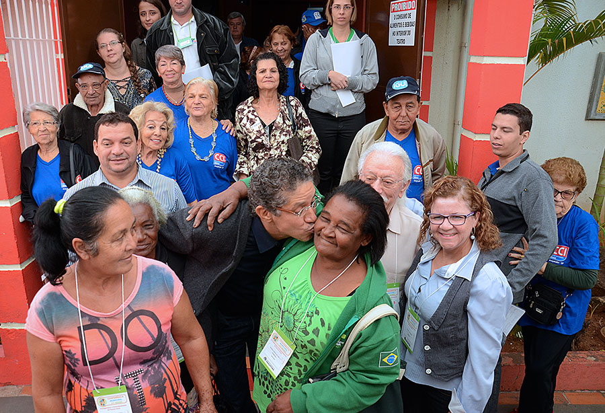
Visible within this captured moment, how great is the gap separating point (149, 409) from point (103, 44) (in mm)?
3614

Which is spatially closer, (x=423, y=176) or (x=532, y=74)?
(x=423, y=176)

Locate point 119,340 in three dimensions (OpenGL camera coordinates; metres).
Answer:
(-0.77, -0.57, -2.04)

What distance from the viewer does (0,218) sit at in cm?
362

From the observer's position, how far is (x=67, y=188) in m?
3.67

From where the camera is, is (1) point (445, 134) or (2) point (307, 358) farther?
(1) point (445, 134)

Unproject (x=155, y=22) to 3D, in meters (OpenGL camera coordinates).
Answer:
(-1.48, 1.85, -4.84)

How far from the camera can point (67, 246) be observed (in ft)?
6.45

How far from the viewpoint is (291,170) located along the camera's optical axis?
248 centimetres

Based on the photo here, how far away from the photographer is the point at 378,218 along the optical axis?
2199 millimetres

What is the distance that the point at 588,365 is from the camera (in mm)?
4156

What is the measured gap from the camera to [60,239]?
1979 mm

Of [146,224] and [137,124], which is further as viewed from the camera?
[137,124]

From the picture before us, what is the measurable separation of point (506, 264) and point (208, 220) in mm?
2017

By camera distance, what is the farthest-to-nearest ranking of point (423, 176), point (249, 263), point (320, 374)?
point (423, 176) → point (249, 263) → point (320, 374)

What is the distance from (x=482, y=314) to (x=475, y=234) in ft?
1.41

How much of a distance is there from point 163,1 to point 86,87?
585cm

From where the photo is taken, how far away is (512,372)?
4.12 metres

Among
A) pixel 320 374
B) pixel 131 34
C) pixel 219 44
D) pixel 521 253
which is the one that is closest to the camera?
pixel 320 374

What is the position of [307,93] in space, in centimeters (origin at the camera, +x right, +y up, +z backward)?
(6, 129, -548)

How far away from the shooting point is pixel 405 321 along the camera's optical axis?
2766 mm

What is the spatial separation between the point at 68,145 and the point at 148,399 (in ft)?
7.82

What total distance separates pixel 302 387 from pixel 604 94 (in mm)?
5797
